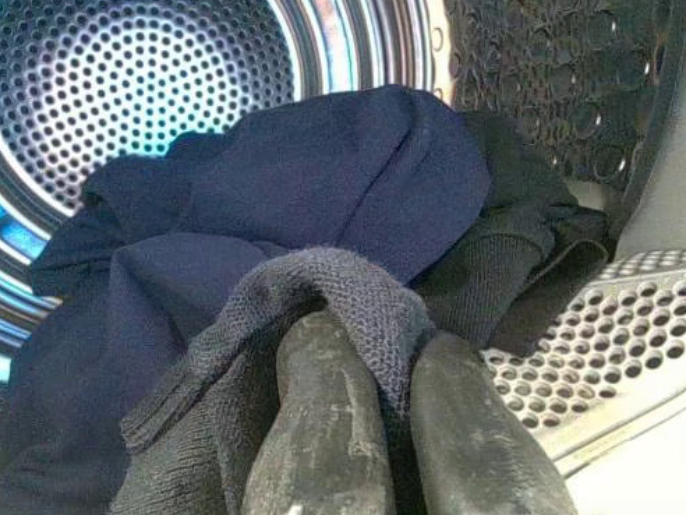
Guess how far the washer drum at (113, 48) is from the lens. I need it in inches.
The washer drum at (113, 48) has a depth from the camera of 23.0 inches.
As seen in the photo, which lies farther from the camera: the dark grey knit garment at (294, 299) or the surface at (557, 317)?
Between the dark grey knit garment at (294, 299) and the surface at (557, 317), the more distant from the lens is the surface at (557, 317).
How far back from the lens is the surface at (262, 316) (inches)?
Seen from the camera, the surface at (262, 316) lies at a depth of 3.8 inches.
